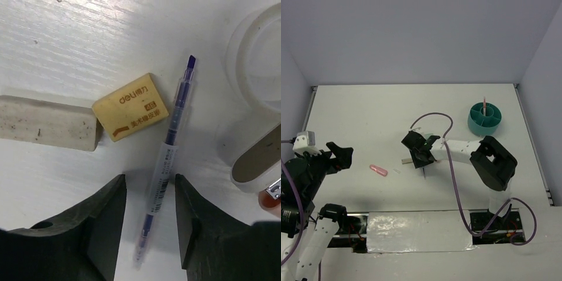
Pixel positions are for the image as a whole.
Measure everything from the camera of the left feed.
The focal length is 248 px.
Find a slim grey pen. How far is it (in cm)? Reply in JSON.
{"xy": [175, 129], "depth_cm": 13.4}
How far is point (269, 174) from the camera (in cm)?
12.0
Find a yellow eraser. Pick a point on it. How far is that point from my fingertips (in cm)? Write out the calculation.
Where the fingertips would meet: at (149, 180), depth ~ 14.9 cm
Yellow eraser: at (131, 115), depth ~ 12.0 cm
Ahead = object depth - fingertip depth = 12.0 - 14.9 = -2.9 cm
Right of the fingertips ~ -0.8 cm
Down from the fingertips ~ -3.5 cm
Straight-line distance = sqrt(ahead**2 + right**2 + down**2) = sqrt((-2.9)**2 + (-0.8)**2 + (-3.5)**2) = 4.6 cm
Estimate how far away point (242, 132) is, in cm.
13.7
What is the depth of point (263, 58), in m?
0.121
